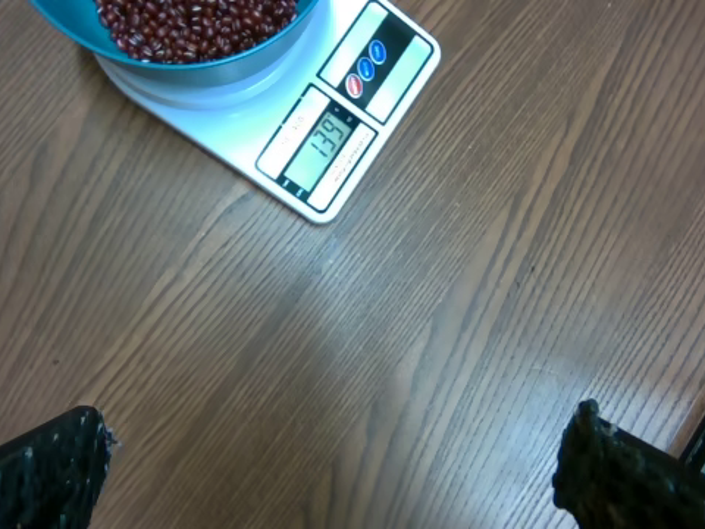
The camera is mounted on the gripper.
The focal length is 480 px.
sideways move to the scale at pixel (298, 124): 3 centimeters to the left.
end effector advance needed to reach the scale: 25 centimeters.
